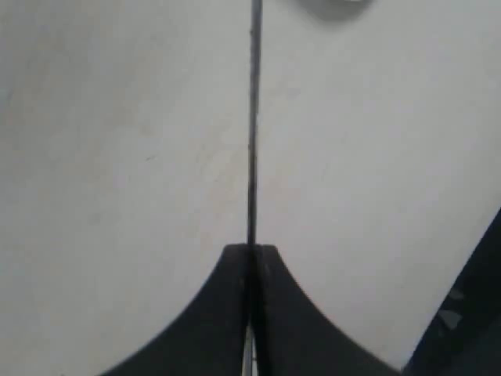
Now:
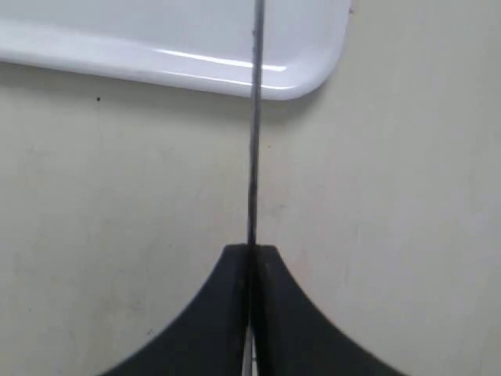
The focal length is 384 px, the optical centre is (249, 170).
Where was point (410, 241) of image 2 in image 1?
[379, 162]
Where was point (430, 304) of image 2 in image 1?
[377, 221]
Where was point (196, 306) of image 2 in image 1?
on the gripper
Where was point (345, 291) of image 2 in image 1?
[317, 187]
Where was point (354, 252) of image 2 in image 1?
[334, 155]
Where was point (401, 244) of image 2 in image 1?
[372, 162]
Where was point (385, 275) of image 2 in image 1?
[352, 184]
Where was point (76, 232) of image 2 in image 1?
[115, 47]
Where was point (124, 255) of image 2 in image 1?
[149, 85]
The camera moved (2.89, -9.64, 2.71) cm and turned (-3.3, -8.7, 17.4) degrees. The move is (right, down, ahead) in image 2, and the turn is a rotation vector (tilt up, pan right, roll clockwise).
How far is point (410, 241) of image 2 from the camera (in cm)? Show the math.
Match in image 1: (379, 162)
Lens distortion: small
Corrected for the turn = (379, 162) rotated by (3.3, 8.7, -17.4) degrees = (436, 88)
Parallax in y = 88 - 241 = -153 px
Pixels from centre = 88 - 170 = -82 px
Depth = (focal length * move down - pixels from centre * move ahead) / parallax = (384 * (-9.64) - (-82) * 2.71) / (-153) = (-3701.76 - (-222.22)) / (-153) = -3479.54 / (-153) = 22.7 cm
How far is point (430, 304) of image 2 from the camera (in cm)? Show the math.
Match in image 1: (377, 221)
Lens distortion: small
Corrected for the turn = (377, 221) rotated by (3.3, 8.7, -17.4) degrees = (451, 149)
Parallax in y = 149 - 304 = -155 px
Pixels from centre = 149 - 170 = -21 px
Depth = (focal length * move down - pixels from centre * move ahead) / parallax = (384 * (-9.64) - (-21) * 2.71) / (-155) = (-3701.76 - (-56.91)) / (-155) = -3644.85 / (-155) = 23.5 cm
